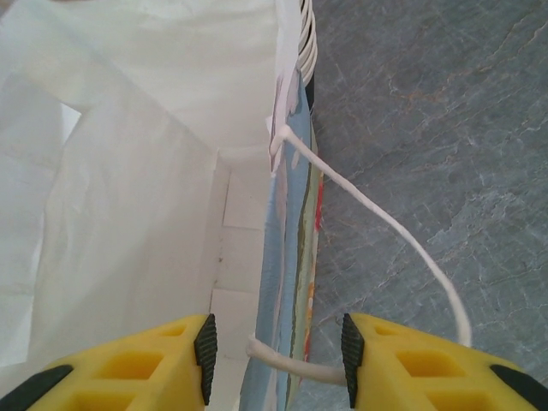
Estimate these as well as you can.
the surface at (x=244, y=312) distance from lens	14.2 inches
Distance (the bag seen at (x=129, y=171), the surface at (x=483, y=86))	14.5 inches
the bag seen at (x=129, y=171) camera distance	9.2 inches
